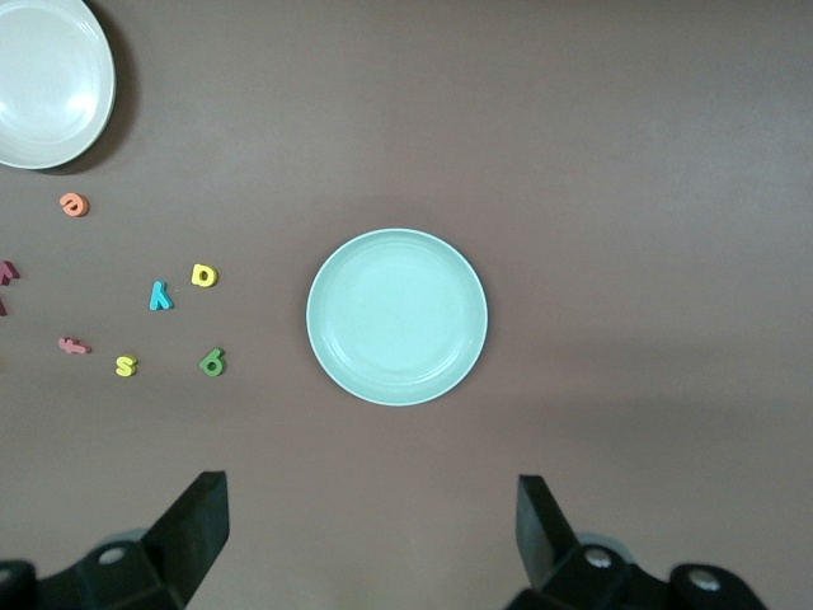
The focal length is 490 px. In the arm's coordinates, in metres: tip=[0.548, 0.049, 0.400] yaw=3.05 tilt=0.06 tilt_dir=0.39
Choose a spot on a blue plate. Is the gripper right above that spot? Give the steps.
Blue plate: pixel (396, 301)
Spot straight below the gripper: (415, 309)
Error right in the image ≈ -0.021 m
Error up in the image ≈ 0.009 m
Image right, in the arm's axes = (cos(yaw), sin(yaw)) = (cos(3.05), sin(3.05)) = (-0.996, 0.091)
Image up, in the arm's axes = (-sin(yaw), cos(yaw)) = (-0.091, -0.996)
Move = error right × image right + error up × image up = -0.021 × (-0.996, 0.091) + 0.009 × (-0.091, -0.996) = (0.020, -0.011) m
Target = tip + move = (0.548, 0.049) + (0.020, -0.011) = (0.568, 0.038) m
Distance to move = √(0.020² + (-0.011)²) = 0.023 m
Lined up (within 0.02 m)? 0.023 ≥ 0.02, so no
